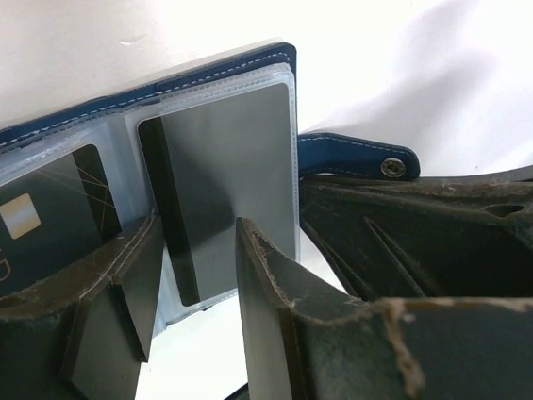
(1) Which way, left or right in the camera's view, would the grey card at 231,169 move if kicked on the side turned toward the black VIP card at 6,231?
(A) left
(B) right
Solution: (B)
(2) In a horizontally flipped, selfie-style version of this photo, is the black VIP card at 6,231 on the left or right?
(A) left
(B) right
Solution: (B)
